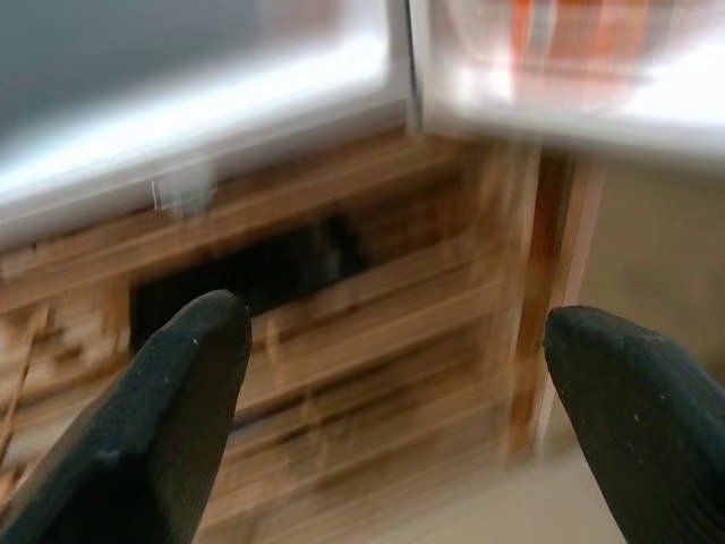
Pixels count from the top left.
distance the surface at (548, 272) and the surface at (637, 51)
Answer in inches. Number only.

12.2

What's the camera depth reading for the surface at (565, 215) in inches? Number only.

16.7

Farther one, the surface at (591, 264) or the surface at (15, 270)?

surface at (591, 264)

If you stretched a string from the surface at (15, 270) straight to the surface at (591, 264), how long would it be in inches? Number only.

19.9

Compute the depth difference, the surface at (227, 109) minus the surface at (227, 415). Answer in inches. Number only.

9.7

Can you tell how far the surface at (637, 51) is from the camera in inches? Number only.

8.0

what depth is the surface at (548, 272) at
Answer in inches. Number only.

19.2

How far are the surface at (227, 415) and the surface at (227, 109) from each other in inches? Number only.

11.6

